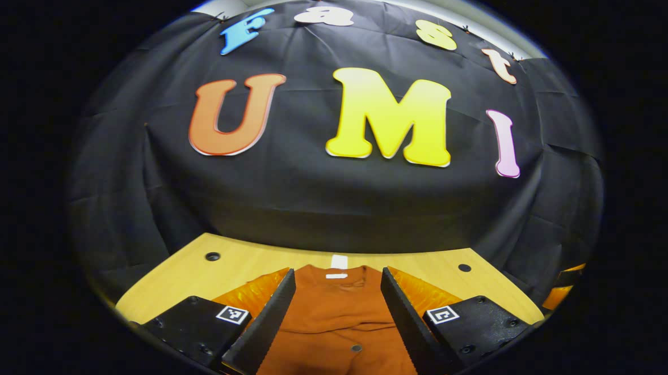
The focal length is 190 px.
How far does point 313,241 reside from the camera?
0.543m

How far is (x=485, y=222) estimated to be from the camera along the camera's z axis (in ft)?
1.687

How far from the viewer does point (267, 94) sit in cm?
44.2

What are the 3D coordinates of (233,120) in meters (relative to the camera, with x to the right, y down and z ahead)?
(-0.301, -0.230, 0.450)

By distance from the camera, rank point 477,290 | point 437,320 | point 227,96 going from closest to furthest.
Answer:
point 437,320 → point 477,290 → point 227,96

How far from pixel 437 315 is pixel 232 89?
27.10 inches

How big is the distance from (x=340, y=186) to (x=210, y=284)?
1.532 ft

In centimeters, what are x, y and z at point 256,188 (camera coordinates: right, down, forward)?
(-22.0, 0.1, 48.1)

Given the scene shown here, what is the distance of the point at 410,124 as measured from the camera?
0.445 meters

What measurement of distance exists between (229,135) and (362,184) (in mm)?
423

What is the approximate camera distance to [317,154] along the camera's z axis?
18.18 inches

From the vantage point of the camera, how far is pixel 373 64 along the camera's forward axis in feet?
1.370

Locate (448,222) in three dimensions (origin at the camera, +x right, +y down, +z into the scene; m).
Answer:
(0.385, 0.132, 0.512)

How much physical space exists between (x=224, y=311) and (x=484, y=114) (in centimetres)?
79.3

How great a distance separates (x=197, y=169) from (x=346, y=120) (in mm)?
491

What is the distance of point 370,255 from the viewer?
0.557m

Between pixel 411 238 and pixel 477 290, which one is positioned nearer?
pixel 477 290

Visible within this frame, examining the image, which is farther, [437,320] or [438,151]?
[438,151]

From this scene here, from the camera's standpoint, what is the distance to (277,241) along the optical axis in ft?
1.813

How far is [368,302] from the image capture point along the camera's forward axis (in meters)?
0.344

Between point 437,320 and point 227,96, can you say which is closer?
point 437,320

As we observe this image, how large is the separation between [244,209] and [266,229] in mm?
100

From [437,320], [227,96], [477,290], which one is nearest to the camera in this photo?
[437,320]
